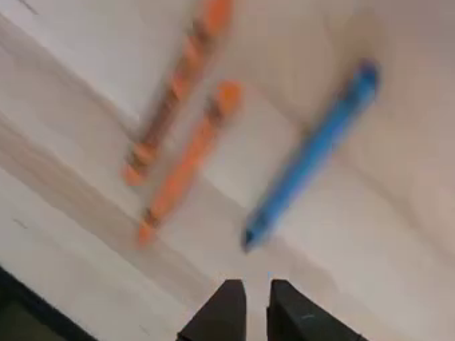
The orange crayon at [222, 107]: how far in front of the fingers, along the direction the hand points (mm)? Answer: about 77 mm
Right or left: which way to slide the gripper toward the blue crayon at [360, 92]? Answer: right
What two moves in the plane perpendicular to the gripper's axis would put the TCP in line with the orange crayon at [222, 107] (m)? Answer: left 0.010 m / up 0.041 m
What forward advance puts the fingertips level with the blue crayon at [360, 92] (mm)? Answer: about 60 mm
